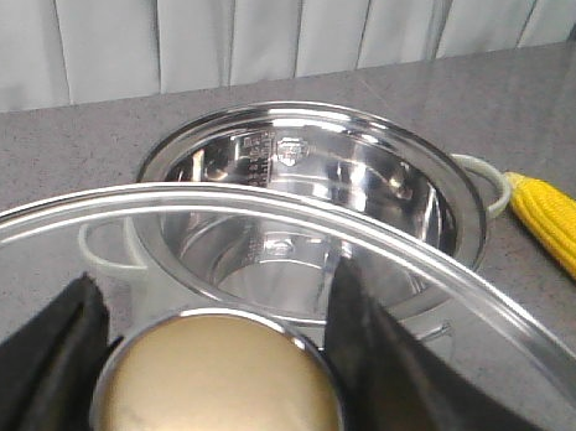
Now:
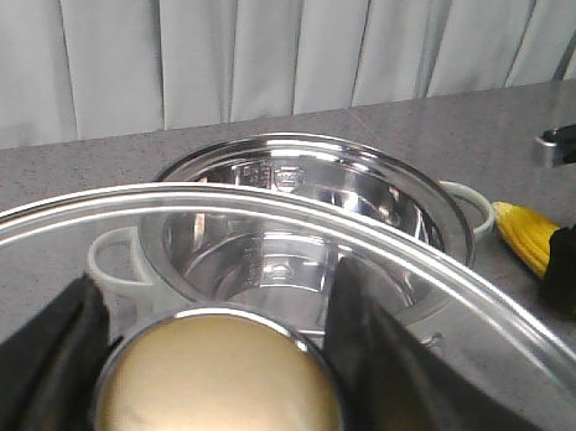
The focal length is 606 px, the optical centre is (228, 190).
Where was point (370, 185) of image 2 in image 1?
[380, 156]
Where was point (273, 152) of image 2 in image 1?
[275, 122]
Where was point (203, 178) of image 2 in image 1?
[201, 150]
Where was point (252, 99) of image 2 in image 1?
[253, 60]
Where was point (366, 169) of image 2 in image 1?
[374, 140]
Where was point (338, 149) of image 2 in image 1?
[345, 119]
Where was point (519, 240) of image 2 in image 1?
[532, 215]
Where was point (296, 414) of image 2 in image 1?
moved
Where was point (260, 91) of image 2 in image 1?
[262, 52]
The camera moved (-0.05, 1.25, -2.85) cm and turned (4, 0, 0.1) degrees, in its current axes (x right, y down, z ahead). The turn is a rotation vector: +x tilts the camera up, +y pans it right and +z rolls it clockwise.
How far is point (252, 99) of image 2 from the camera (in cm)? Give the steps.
In image 1: (253, 60)
Lens distortion: small
Without the rotation = (253, 60) rotated by (-4, 0, -0.1) degrees = (253, 104)
Disparity in y = 104 - 99 = 5 px, too small to triangulate
Estimated depth ≈ 84.4 cm
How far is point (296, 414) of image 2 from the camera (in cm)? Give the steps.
In image 1: it moved, so can't triangulate
Estimated depth ≈ 9.1 cm
